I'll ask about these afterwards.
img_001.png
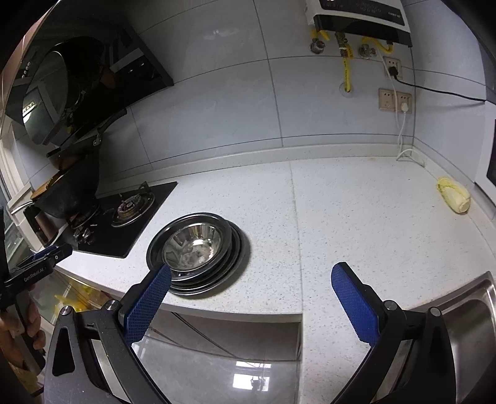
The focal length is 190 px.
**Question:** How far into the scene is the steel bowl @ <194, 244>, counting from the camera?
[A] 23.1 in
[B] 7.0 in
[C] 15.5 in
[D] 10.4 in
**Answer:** [C] 15.5 in

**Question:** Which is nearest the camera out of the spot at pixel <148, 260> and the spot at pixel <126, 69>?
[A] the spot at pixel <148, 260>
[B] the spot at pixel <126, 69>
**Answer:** [A] the spot at pixel <148, 260>

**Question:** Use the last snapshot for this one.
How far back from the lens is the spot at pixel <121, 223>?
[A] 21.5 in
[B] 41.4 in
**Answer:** [A] 21.5 in

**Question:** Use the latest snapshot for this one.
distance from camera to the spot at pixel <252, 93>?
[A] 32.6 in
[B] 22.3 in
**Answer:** [B] 22.3 in

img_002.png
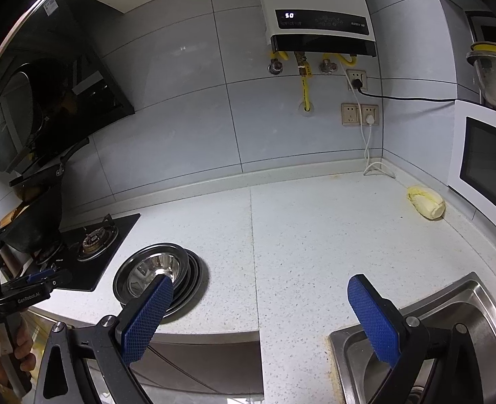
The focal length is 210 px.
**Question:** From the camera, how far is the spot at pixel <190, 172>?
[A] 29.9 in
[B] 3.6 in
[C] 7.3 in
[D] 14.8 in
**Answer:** [A] 29.9 in

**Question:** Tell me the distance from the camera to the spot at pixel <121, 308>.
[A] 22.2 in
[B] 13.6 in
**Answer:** [B] 13.6 in

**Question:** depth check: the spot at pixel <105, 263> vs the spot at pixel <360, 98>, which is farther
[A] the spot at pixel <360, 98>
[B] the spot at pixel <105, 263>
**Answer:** [A] the spot at pixel <360, 98>

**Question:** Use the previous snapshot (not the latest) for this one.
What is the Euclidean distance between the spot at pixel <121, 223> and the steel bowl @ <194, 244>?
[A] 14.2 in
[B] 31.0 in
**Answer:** [A] 14.2 in

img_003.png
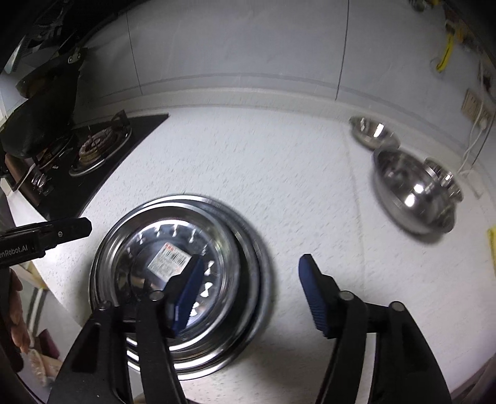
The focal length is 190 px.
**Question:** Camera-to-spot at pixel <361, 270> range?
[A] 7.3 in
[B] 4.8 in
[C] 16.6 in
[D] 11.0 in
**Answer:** [A] 7.3 in

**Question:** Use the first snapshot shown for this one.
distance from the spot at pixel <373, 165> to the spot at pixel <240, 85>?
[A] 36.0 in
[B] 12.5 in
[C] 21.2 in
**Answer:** [C] 21.2 in

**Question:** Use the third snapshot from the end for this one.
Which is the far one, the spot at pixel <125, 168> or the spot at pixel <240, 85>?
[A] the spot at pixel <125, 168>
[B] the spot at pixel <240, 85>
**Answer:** [A] the spot at pixel <125, 168>

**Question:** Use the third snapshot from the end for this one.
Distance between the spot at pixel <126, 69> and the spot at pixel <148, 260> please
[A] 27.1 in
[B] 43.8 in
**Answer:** [A] 27.1 in

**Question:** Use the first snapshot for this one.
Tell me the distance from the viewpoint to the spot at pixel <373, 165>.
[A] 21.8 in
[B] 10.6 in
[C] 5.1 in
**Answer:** [A] 21.8 in

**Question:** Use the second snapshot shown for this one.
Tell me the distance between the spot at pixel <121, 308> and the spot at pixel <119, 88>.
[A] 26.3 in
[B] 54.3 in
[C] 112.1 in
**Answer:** [A] 26.3 in

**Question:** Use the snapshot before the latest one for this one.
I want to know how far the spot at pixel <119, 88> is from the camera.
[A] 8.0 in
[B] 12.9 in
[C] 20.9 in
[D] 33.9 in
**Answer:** [C] 20.9 in

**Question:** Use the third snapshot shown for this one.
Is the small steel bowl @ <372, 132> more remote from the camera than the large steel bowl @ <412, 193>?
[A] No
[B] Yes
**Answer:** [B] Yes

